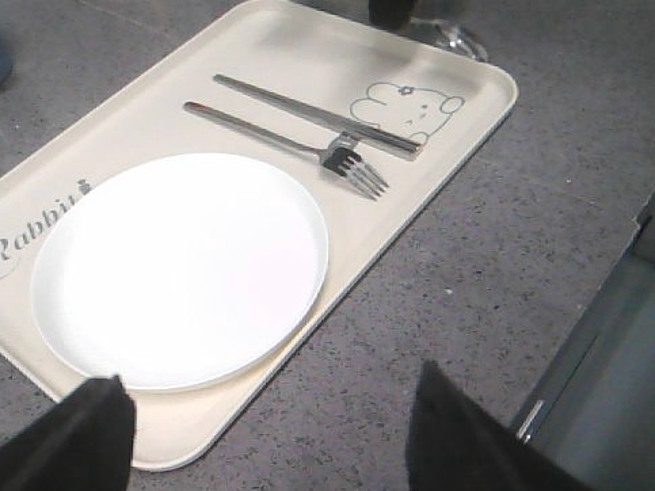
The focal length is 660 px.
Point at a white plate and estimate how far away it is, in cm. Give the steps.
Location: (186, 266)
Endpoints: (37, 325), (322, 220)
Span in pixels = √((322 - 37)² + (325 - 220)²) = 304 px
Physical span ≈ 18.1 cm
Distance from the camera = focal length · physical span / span in pixels = 660 · 18.1 / 304 = 39.3 cm
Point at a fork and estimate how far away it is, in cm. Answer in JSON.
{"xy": [338, 158], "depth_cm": 44.6}
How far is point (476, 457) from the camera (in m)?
0.092
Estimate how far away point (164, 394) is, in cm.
36.7
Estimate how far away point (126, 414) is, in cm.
11.3
